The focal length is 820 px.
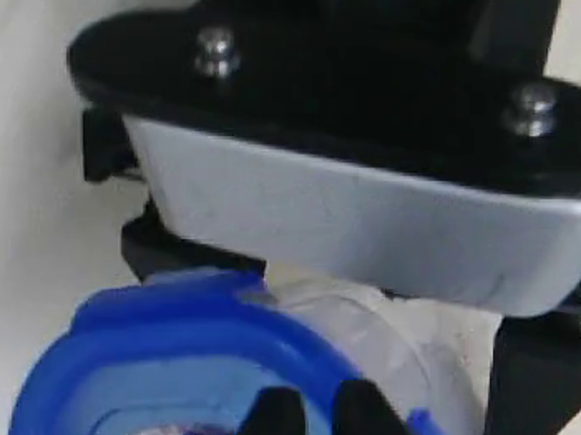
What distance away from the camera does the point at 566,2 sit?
349 mm

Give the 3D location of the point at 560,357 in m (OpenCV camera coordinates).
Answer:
(0.056, 0.029, 0.170)

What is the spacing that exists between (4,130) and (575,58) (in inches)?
9.22

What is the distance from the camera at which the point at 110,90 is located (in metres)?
0.116

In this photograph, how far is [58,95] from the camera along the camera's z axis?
278 mm

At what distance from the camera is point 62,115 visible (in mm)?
280

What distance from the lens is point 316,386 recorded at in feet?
0.428

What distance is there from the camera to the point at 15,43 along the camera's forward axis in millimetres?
271

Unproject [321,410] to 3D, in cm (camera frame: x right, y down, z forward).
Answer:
(0.5, 3.1, 13.0)

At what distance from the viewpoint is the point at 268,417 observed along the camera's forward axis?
0.102m

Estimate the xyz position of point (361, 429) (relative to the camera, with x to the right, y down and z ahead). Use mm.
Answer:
(9, 26, 98)

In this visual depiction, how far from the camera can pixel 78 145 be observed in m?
0.282

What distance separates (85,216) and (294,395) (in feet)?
0.627

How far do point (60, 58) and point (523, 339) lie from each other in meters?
0.182

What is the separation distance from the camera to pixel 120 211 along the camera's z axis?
0.952 ft
